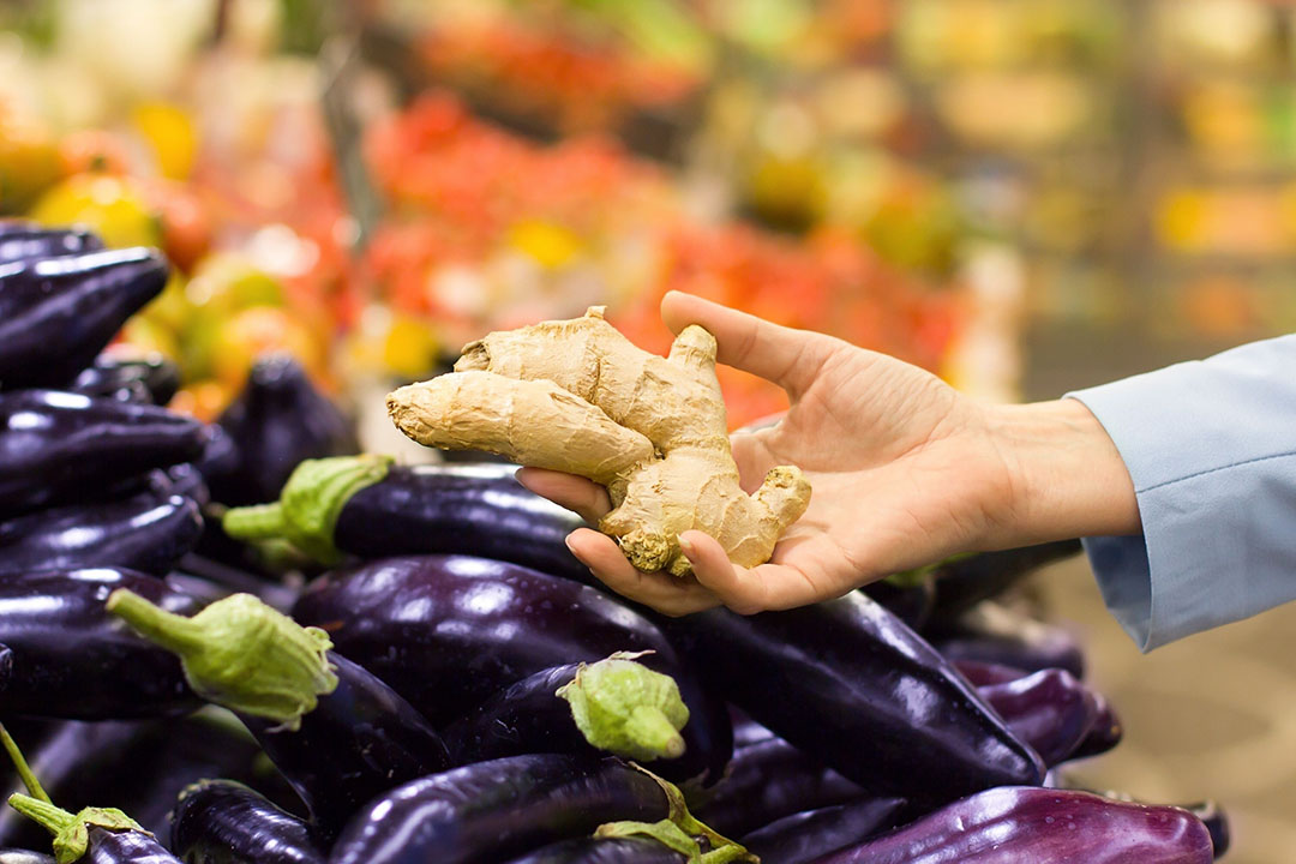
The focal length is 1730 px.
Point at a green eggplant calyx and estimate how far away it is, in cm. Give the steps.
Pixel: (240, 653)
Edge pixels: (108, 601), (334, 689)
Span in the image = √((334 − 108)² + (689 − 601)²) = 243 px
True span ≈ 6.7 cm
Depth = focal length × true span / span in the image = 1730 × 6.7 / 243 = 47.7 cm
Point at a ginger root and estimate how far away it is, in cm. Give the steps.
Pixel: (610, 432)
Edge pixels: (400, 389), (799, 514)
Span in the image = √((799 − 400)² + (514 − 389)²) = 418 px
True span ≈ 13.2 cm
Depth = focal length × true span / span in the image = 1730 × 13.2 / 418 = 54.6 cm
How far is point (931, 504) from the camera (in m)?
0.60
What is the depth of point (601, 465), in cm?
54.4
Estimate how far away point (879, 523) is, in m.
0.59
